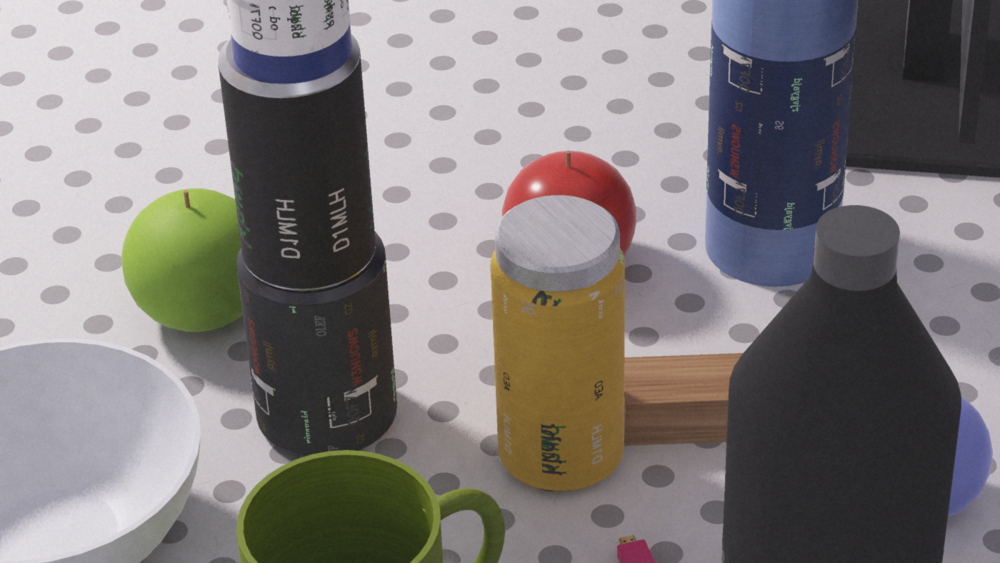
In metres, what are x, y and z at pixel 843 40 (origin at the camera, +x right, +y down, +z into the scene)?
(0.178, -0.125, 1.234)

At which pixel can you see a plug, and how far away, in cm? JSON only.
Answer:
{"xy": [633, 551], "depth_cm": 115.5}

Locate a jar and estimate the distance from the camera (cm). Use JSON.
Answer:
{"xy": [558, 342], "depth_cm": 113.1}

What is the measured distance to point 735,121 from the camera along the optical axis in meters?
1.263

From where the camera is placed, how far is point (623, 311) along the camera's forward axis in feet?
3.774

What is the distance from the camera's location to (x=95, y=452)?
1.214 metres

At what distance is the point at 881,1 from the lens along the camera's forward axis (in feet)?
5.004

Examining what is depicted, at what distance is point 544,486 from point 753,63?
245 millimetres

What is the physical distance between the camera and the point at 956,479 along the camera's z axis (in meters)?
1.137

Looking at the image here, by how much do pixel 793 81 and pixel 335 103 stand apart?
27.0cm

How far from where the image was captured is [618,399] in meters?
1.177

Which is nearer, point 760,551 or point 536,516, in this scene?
point 760,551

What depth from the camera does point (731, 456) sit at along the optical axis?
915mm

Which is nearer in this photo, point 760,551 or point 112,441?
point 760,551

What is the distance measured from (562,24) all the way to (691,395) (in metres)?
0.397

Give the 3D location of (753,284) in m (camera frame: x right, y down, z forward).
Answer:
(0.141, 0.001, 1.323)

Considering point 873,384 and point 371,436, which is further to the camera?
point 371,436

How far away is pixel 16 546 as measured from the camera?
117.6 centimetres

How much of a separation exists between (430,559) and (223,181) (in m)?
0.436
